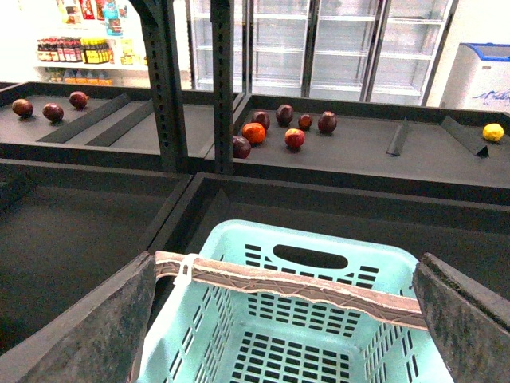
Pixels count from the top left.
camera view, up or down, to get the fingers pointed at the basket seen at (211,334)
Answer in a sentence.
The gripper, to aim squarely at the basket, must move in the image down.

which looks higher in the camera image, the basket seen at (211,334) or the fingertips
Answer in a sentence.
The fingertips are higher in the camera image.

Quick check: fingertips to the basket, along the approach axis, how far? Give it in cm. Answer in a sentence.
The approach-axis offset between the TCP and the basket is 21.1 cm.

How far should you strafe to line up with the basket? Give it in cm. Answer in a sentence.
To be in line with the basket, the fingertips should slide 6.9 cm left.

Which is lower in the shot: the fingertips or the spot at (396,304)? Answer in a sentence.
The spot at (396,304) is lower in the shot.

